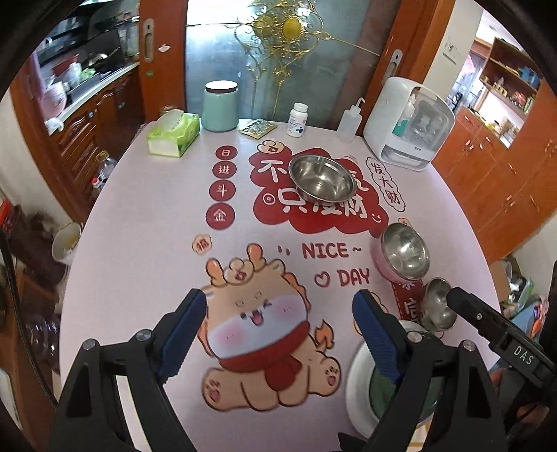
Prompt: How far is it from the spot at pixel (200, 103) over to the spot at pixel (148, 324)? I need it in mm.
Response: In the real scene, the spot at pixel (200, 103) and the spot at pixel (148, 324) are separated by 656mm, point to point.

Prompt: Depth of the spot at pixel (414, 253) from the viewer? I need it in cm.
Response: The camera is separated from the spot at pixel (414, 253) by 36.6cm.

